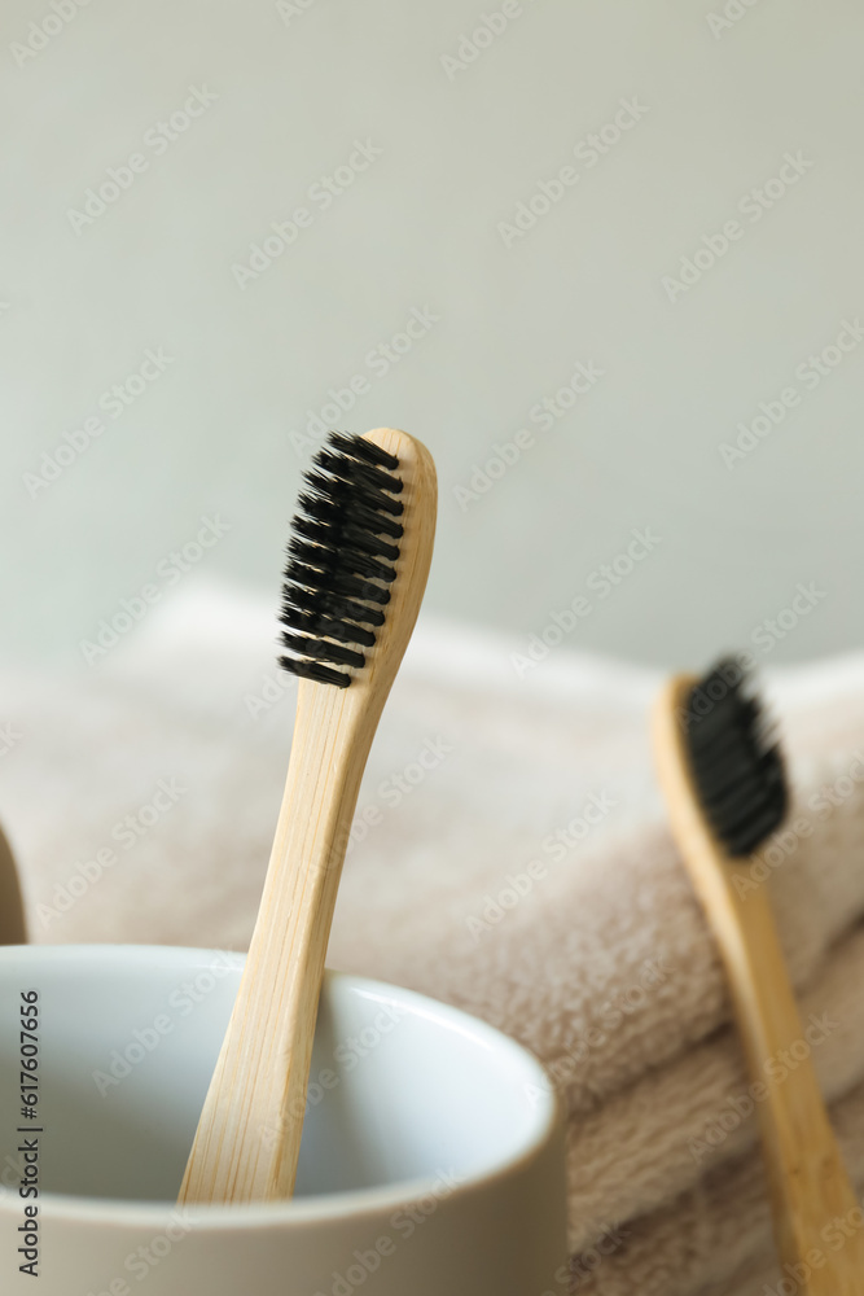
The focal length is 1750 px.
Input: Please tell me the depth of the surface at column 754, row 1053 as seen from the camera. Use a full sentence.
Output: From the look of it, the surface at column 754, row 1053 is 263 mm from the camera.
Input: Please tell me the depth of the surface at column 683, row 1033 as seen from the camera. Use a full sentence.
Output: From the look of it, the surface at column 683, row 1033 is 263 mm from the camera.
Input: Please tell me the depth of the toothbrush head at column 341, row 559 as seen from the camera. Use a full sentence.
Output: From the look of it, the toothbrush head at column 341, row 559 is 191 mm from the camera.
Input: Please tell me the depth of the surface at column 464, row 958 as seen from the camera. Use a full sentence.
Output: From the look of it, the surface at column 464, row 958 is 263 mm from the camera.
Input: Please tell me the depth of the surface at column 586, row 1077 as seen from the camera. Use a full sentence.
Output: From the look of it, the surface at column 586, row 1077 is 245 mm from the camera.
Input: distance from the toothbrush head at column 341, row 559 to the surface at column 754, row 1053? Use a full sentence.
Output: The actual distance between the toothbrush head at column 341, row 559 and the surface at column 754, row 1053 is close to 116 mm.
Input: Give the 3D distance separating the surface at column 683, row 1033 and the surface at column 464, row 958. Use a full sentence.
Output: The straight-line distance between the surface at column 683, row 1033 and the surface at column 464, row 958 is 35 mm.
